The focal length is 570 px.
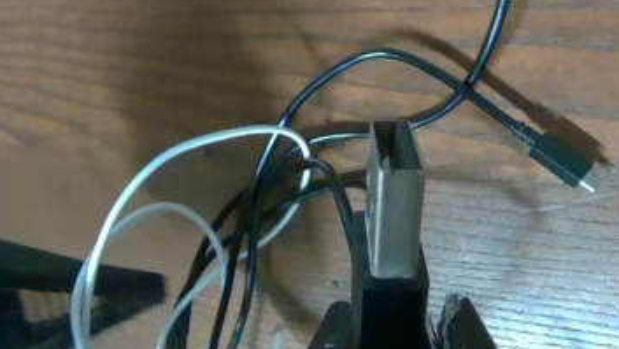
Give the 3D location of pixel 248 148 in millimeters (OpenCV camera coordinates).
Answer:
(-30, -14, 298)

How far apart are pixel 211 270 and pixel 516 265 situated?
0.534 feet

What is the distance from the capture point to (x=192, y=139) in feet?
1.05

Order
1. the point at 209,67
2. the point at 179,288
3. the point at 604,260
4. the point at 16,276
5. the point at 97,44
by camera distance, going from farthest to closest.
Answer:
the point at 97,44 > the point at 179,288 > the point at 209,67 > the point at 16,276 > the point at 604,260

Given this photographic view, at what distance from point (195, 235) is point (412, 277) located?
25.5 cm

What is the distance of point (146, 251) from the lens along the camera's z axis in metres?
0.35

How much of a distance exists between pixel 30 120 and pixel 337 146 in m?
0.25

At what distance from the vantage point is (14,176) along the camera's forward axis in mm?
423

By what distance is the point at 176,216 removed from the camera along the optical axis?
1.088ft

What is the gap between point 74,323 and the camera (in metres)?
0.24

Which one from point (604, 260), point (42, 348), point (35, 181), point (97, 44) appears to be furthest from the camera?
point (35, 181)

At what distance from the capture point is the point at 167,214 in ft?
1.10

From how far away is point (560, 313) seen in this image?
0.693 feet

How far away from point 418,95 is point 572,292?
0.331 feet

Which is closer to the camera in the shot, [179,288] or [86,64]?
[179,288]

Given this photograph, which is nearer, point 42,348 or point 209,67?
point 42,348

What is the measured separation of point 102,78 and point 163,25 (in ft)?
0.20

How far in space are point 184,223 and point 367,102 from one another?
0.13m

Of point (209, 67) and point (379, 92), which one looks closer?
point (379, 92)

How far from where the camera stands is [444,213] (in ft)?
0.78

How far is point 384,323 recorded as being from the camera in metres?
0.08

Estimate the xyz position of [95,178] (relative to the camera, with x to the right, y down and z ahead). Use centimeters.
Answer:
(-13.0, 0.2, 37.2)

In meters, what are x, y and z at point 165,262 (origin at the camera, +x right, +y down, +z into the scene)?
(-0.080, 0.049, 0.339)
